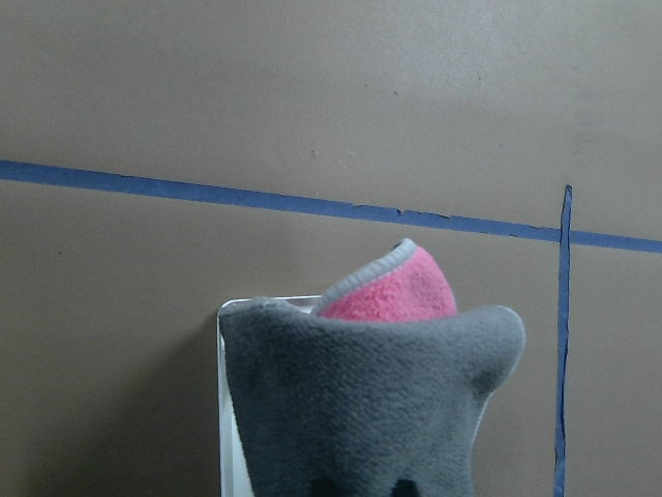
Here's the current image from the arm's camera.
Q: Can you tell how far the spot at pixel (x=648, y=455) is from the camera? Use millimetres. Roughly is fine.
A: roughly 366 mm
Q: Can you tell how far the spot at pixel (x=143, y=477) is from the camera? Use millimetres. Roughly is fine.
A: roughly 253 mm
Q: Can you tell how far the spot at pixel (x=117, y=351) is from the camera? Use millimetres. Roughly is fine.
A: roughly 253 mm
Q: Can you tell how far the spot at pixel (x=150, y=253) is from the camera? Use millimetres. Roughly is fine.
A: roughly 261 mm
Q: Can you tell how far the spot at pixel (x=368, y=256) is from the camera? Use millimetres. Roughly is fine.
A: roughly 301 mm
